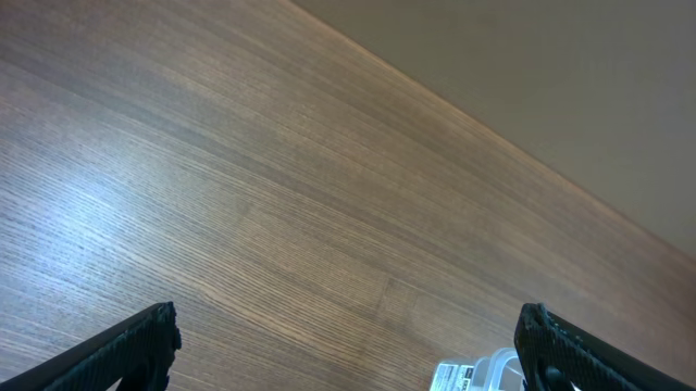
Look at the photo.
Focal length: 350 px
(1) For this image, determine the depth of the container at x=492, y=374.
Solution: 0.277 m
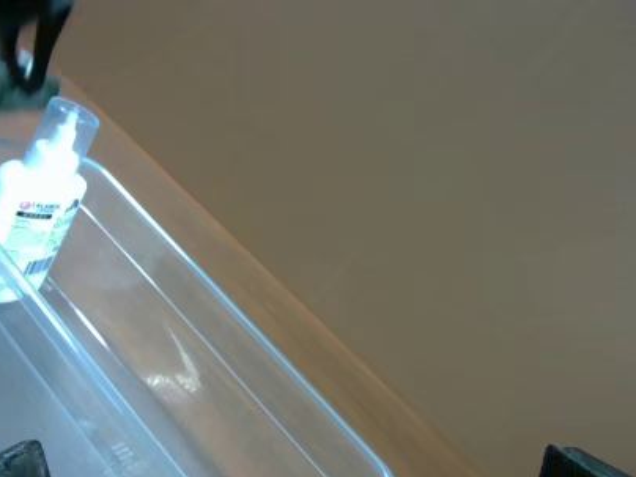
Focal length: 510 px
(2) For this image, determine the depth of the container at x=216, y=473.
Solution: 0.349 m
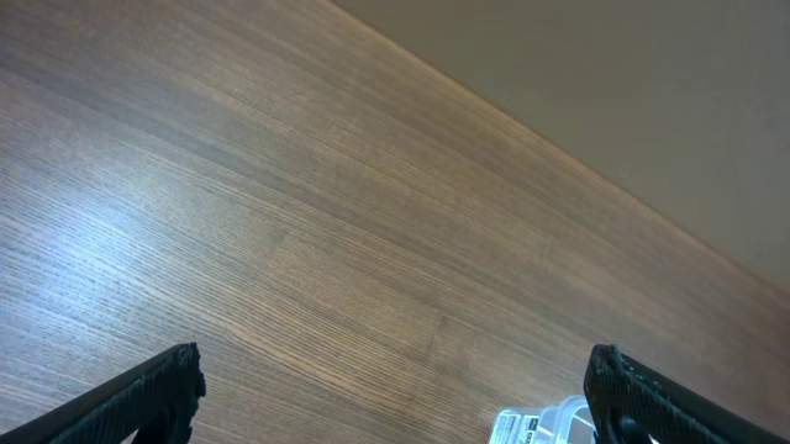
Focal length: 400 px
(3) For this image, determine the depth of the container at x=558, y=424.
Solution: 0.277 m
